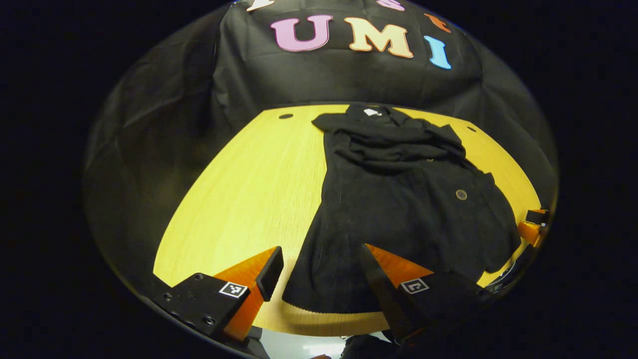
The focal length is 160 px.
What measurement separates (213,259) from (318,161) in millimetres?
244

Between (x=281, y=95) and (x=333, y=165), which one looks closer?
(x=333, y=165)

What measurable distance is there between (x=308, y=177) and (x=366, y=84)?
0.69 meters

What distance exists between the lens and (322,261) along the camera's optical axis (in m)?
0.15

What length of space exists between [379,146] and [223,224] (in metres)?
0.30

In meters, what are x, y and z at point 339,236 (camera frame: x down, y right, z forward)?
(0.071, 0.024, 0.168)

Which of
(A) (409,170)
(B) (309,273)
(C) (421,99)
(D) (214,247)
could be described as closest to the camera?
(B) (309,273)

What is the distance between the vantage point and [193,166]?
0.46 meters

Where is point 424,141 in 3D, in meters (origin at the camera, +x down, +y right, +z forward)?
(-0.093, 0.217, 0.263)

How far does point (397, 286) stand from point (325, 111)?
0.56m

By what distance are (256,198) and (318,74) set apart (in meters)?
0.72

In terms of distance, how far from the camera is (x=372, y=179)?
23.3 cm

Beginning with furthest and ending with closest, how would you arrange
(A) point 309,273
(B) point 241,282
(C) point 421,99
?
1. (C) point 421,99
2. (A) point 309,273
3. (B) point 241,282

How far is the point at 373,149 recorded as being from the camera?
27.5cm

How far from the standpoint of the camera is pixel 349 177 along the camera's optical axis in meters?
0.24

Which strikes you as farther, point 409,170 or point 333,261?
point 409,170

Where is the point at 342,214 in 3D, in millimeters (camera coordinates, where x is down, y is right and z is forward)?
(47, 29, 190)

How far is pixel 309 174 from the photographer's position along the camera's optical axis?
254mm

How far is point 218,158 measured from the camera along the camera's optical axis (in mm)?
327

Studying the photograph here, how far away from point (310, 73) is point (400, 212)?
768 millimetres

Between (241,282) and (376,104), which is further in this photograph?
(376,104)

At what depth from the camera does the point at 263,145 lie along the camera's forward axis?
0.35 metres

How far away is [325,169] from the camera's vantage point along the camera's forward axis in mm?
262
